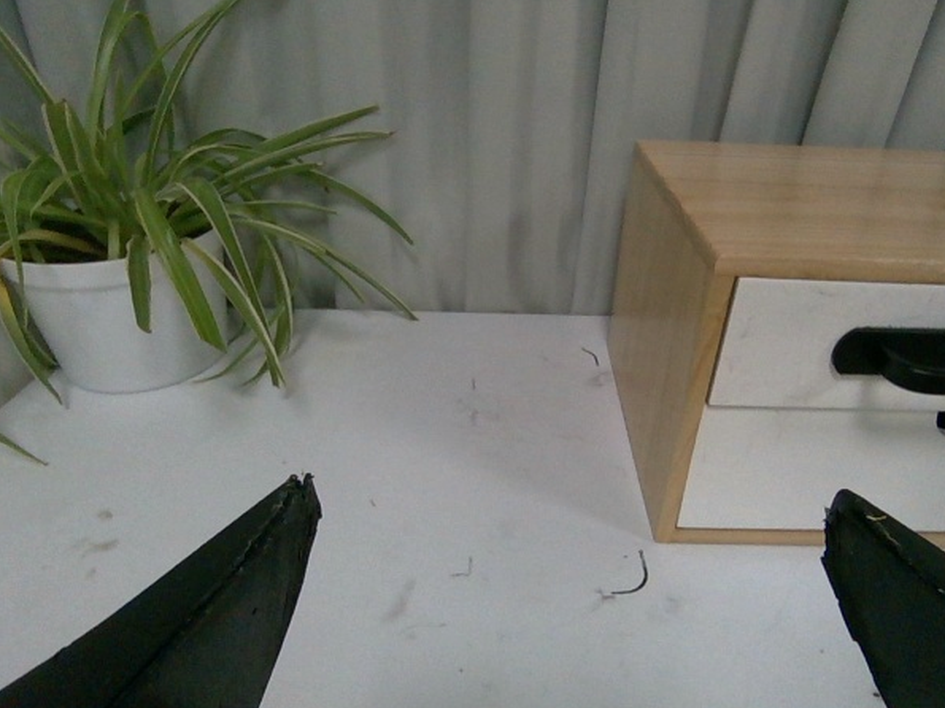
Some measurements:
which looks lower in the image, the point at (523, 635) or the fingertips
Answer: the point at (523, 635)
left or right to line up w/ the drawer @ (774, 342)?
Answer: right
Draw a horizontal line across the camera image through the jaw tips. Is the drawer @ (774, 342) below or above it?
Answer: above
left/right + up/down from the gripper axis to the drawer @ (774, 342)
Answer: right 0.135 m, down 0.096 m
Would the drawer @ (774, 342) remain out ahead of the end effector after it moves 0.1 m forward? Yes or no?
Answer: yes
